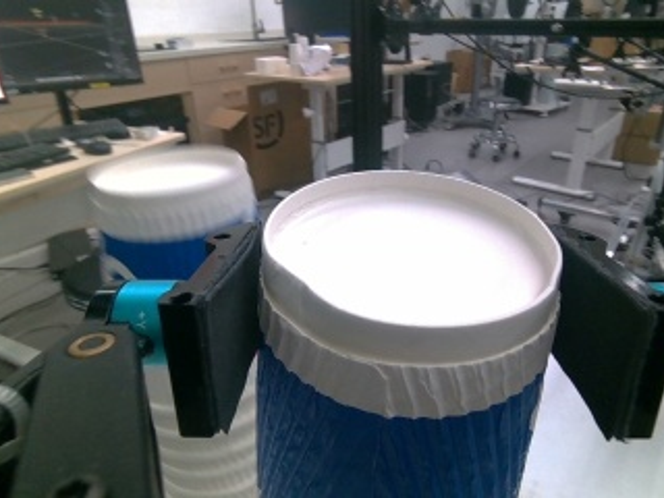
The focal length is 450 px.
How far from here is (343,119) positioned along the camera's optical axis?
107.05 inches

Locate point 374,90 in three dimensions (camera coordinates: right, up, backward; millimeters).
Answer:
(139, 512, -1444)

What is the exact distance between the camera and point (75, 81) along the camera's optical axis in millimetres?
1662

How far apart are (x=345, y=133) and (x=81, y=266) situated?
186.7cm

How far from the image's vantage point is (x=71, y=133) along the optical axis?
1.645 meters

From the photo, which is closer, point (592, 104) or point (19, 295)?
point (19, 295)

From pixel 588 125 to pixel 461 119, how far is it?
199.7cm

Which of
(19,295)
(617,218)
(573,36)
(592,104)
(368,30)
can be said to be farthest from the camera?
(592,104)

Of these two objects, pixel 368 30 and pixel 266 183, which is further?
pixel 266 183

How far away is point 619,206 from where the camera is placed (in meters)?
2.461

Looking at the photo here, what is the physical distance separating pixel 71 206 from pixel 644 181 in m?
3.239

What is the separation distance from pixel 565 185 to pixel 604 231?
646mm

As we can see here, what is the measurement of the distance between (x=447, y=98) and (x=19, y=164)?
4387mm

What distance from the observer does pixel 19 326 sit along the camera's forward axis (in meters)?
1.753

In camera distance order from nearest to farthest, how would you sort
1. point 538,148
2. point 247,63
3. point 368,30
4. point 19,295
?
point 368,30, point 19,295, point 247,63, point 538,148

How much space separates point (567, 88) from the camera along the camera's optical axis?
1.425 meters

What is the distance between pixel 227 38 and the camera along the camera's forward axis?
3285 mm

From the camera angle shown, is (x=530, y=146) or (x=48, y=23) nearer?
(x=48, y=23)

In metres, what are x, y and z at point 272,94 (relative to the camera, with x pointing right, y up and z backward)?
(-0.337, 0.894, -2.624)

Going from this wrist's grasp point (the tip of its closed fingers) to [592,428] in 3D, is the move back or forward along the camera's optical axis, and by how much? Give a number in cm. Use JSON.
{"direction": "forward", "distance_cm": 34.7}

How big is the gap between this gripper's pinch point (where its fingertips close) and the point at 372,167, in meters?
1.492

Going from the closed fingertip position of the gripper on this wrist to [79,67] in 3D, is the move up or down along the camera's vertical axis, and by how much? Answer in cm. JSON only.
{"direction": "up", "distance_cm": 65.9}

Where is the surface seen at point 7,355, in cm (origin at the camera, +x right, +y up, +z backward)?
(-103.8, -34.3, -150.0)

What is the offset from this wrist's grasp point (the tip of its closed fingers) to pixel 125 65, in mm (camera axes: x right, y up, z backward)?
(-802, 709, -1648)

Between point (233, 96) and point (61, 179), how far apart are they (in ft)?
6.210

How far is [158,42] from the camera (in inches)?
109.86

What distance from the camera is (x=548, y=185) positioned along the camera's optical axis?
272.2 cm
